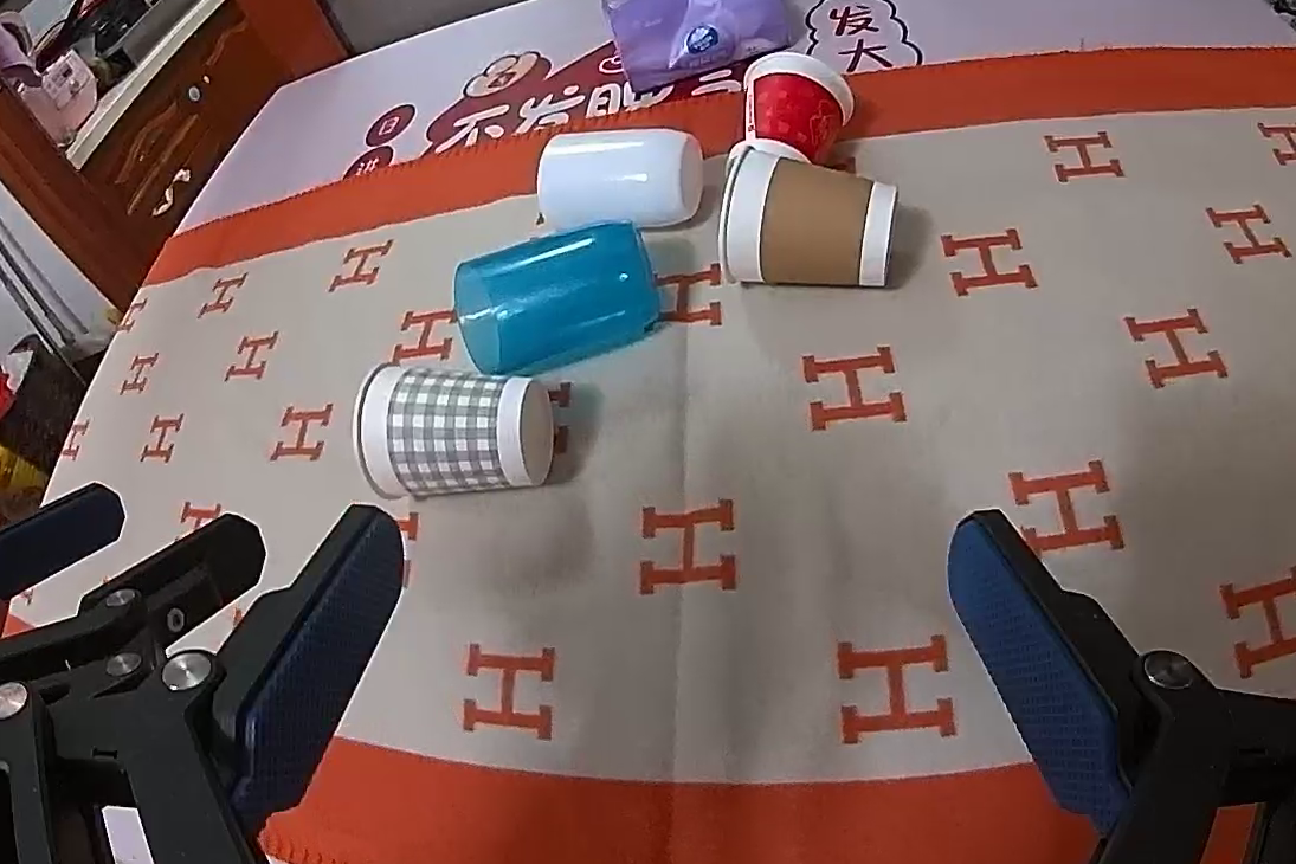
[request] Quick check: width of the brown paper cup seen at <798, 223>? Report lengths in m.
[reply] 0.063 m
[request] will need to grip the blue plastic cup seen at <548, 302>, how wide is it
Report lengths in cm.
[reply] 7.2 cm
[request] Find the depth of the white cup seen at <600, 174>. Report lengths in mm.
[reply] 441 mm
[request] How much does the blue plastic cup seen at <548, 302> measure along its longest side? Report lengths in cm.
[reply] 11.1 cm
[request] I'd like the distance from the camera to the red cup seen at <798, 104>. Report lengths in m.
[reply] 0.422 m
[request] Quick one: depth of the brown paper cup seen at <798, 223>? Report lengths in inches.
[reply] 14.5 in
